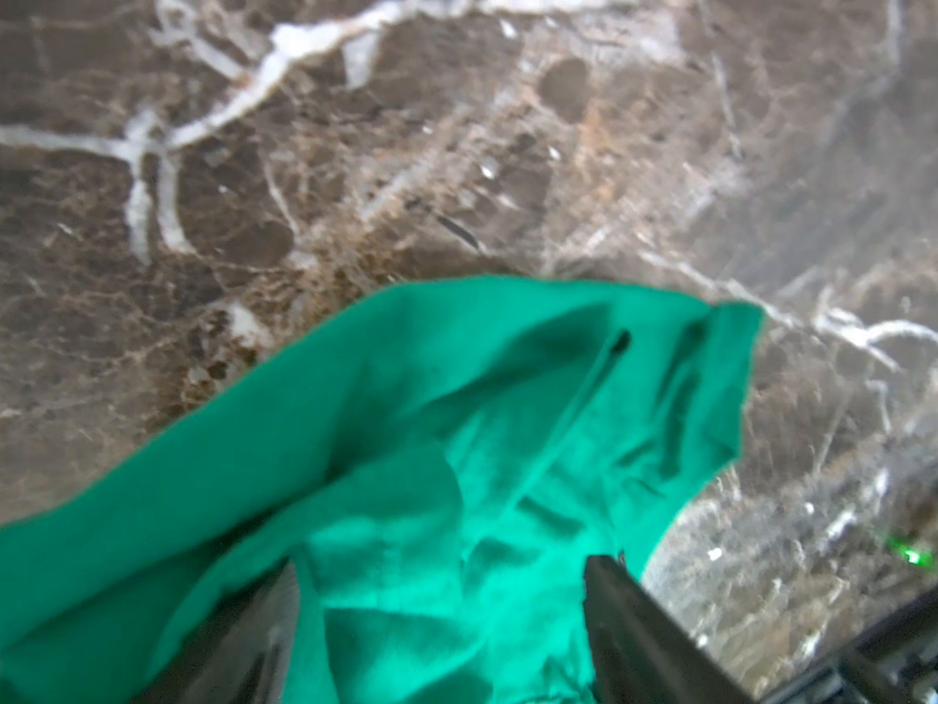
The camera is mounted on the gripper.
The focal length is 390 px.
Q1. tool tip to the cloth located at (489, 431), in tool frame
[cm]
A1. right: 1.7 / up: 1.2 / forward: 3.7

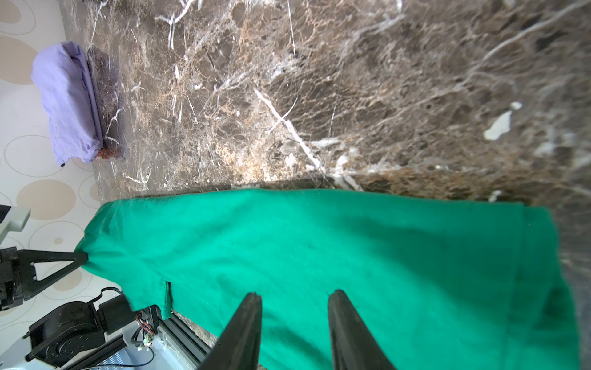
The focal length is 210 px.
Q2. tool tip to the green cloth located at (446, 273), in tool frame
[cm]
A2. right: 7.4 / up: 0.6 / forward: 1.1

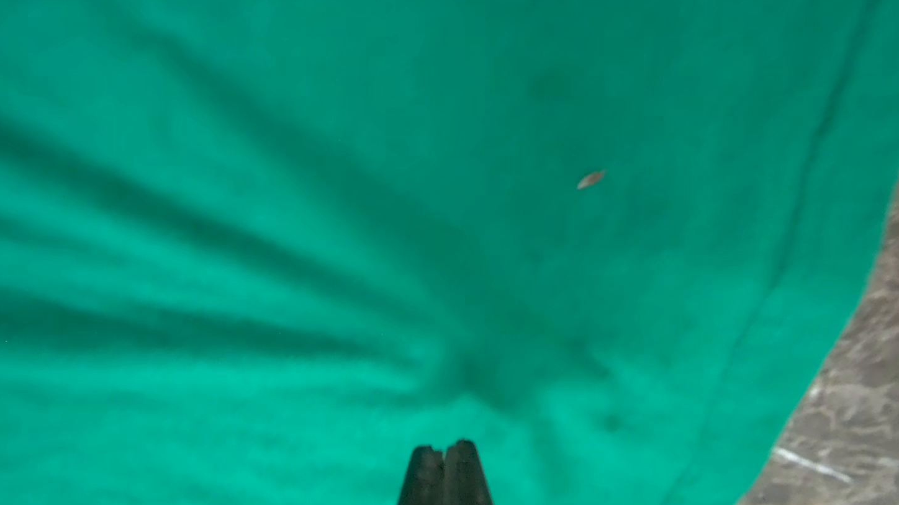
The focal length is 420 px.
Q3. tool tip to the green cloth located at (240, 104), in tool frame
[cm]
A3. left: 4.3 / up: 7.1 / forward: 2.5

